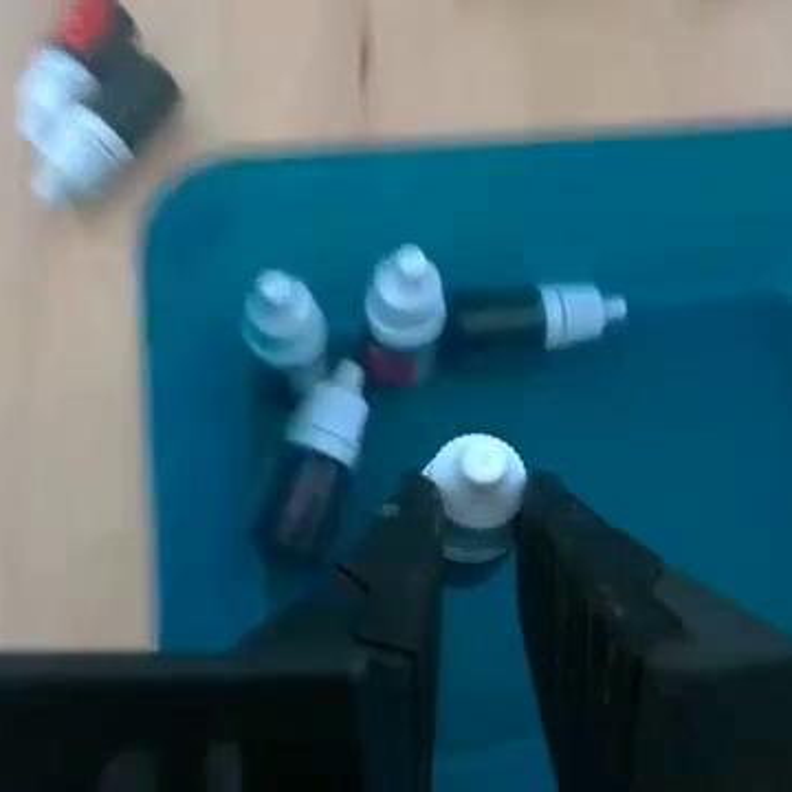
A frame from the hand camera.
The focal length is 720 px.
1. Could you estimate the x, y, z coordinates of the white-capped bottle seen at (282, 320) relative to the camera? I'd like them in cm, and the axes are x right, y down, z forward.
(-2.8, -1.6, 14.7)
